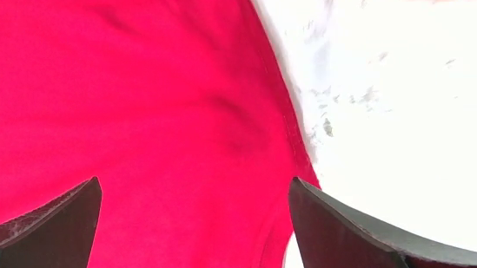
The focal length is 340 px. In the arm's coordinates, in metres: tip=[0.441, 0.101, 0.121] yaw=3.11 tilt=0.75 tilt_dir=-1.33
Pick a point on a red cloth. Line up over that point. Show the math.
Red cloth: at (107, 55)
Going straight down, the gripper lands at: (227, 151)
Error right in the picture ≈ -0.089 m
Error up in the picture ≈ 0.068 m
Picture right, in the arm's axes = (cos(yaw), sin(yaw)) = (cos(3.11), sin(3.11)) = (-1.000, 0.032)
Picture up, in the arm's axes = (-sin(yaw), cos(yaw)) = (-0.032, -1.000)
Move = error right × picture right + error up × picture up = -0.089 × (-1.000, 0.032) + 0.068 × (-0.032, -1.000) = (0.087, -0.071) m
Target = tip + move = (0.441, 0.101) + (0.087, -0.071) = (0.528, 0.030) m
Distance to move = √(0.087² + (-0.071)²) = 0.112 m
Lined up before moving (within 0.02 m)? 0.112 ≥ 0.02, so no
